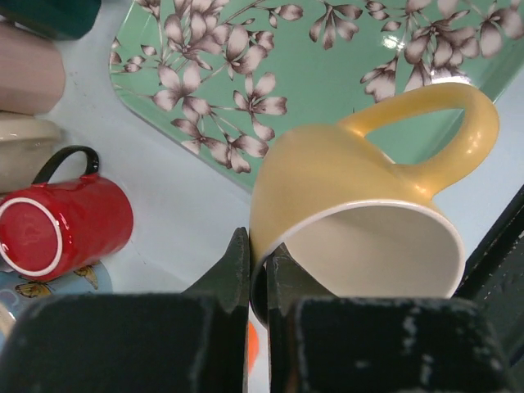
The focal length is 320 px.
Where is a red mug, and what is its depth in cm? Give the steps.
Pixel: (59, 227)
Opposite edges: (33, 182), (89, 263)
Size in the image = √((89 − 33)² + (263 − 182)²) = 98 px
Real size ≈ 8.7 cm
Distance = focal length × real size / size in the image = 320 × 8.7 / 98 = 28.4 cm
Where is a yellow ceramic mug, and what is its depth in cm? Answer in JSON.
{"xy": [386, 216], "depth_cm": 15.1}
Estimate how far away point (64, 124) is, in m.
0.342
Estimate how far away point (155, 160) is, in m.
0.326
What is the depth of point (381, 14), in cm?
25.9
